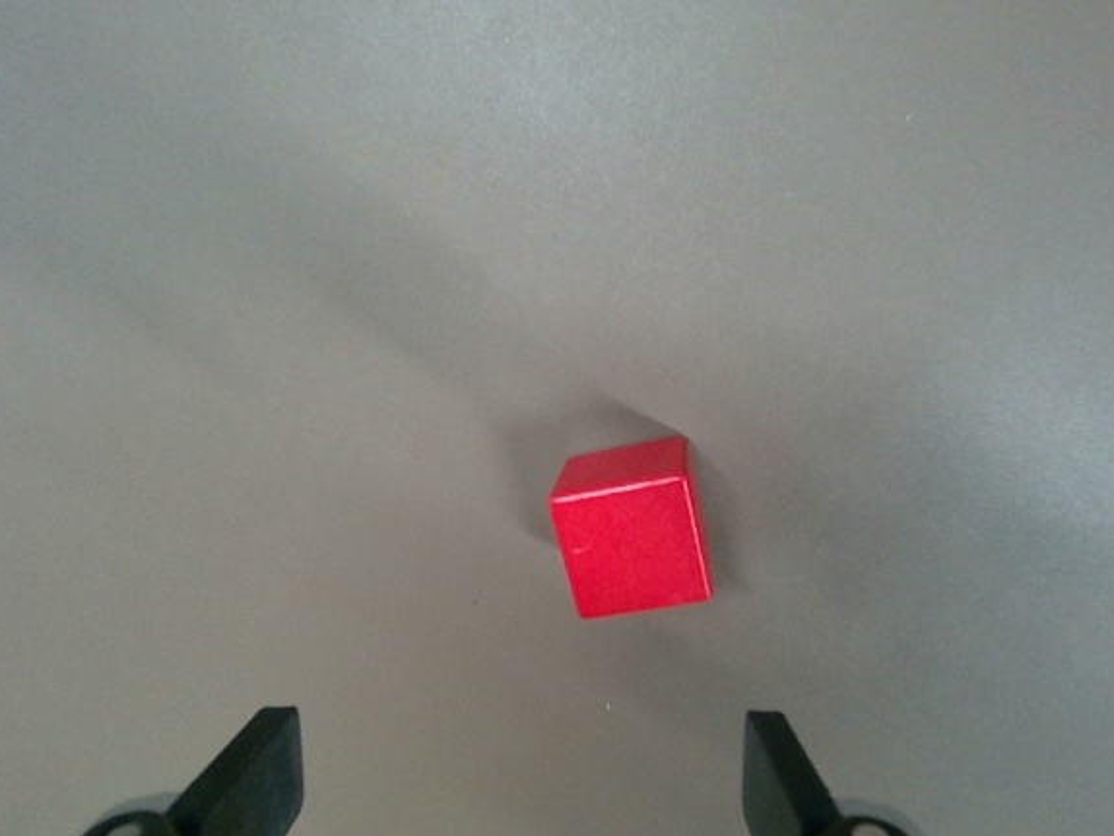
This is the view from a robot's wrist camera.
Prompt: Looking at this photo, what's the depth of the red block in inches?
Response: 10.0

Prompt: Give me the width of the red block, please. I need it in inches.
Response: 1.9

